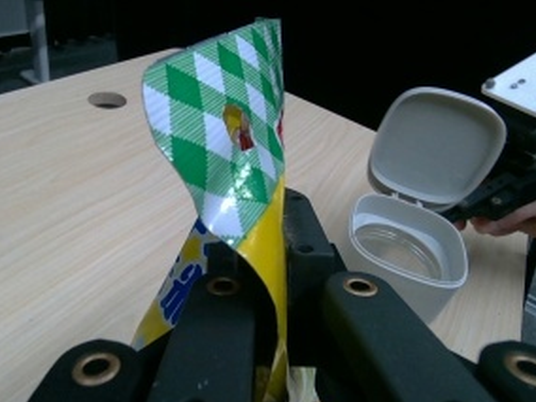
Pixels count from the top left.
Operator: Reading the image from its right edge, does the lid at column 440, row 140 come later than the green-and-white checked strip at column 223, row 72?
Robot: No.
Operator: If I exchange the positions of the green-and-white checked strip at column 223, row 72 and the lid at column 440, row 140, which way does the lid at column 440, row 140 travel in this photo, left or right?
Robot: Left.
